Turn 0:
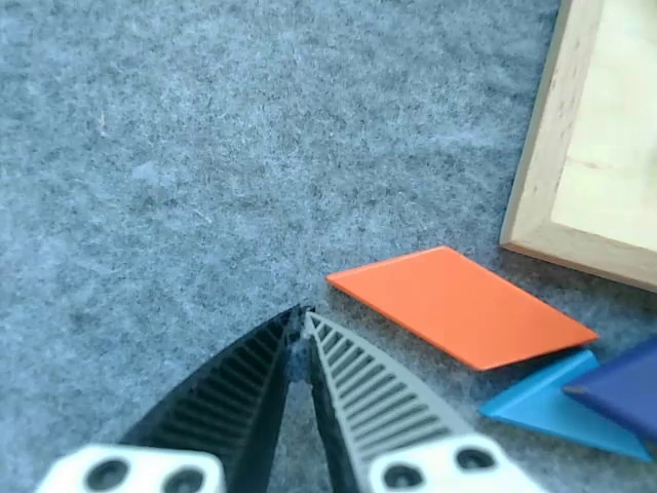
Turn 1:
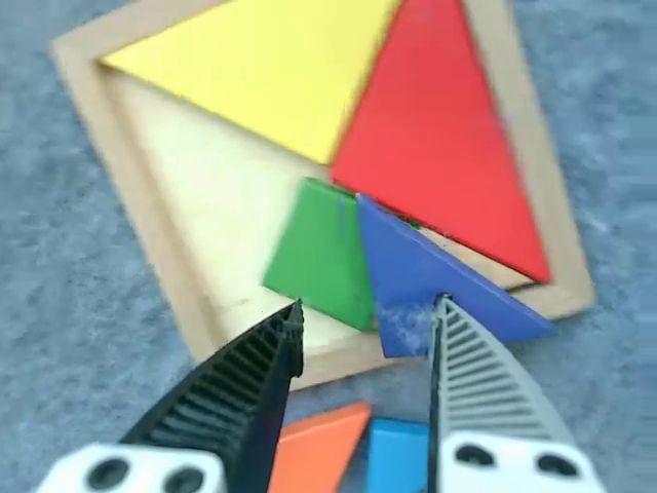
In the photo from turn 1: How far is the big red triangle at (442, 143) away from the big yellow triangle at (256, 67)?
About 5.3 cm.
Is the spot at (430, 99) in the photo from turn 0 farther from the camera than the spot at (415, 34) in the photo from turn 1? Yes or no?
Yes.
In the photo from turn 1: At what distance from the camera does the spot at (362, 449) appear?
About 15.0 cm.
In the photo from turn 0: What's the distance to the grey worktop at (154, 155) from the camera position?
About 13.4 cm.
